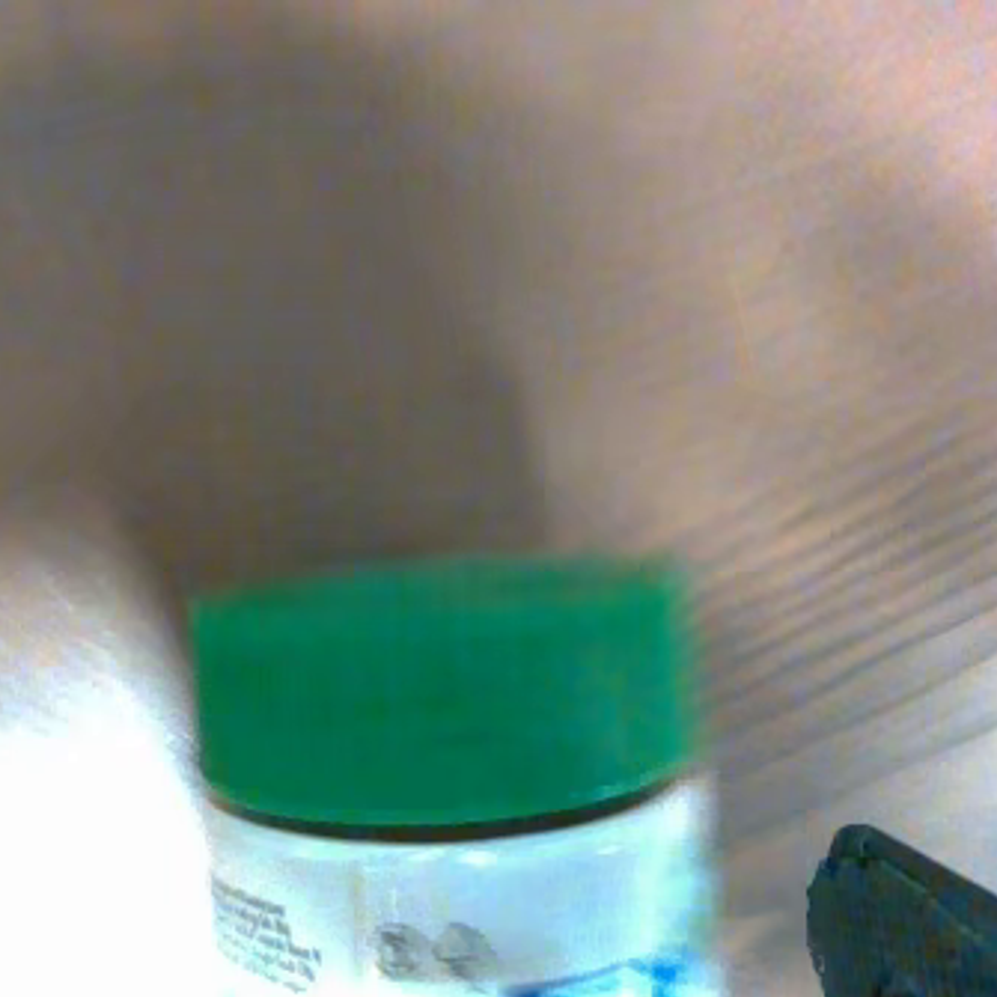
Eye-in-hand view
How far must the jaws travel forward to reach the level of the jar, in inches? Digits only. 0.2
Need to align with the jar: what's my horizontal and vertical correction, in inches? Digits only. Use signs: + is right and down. (0.5, 0.2)
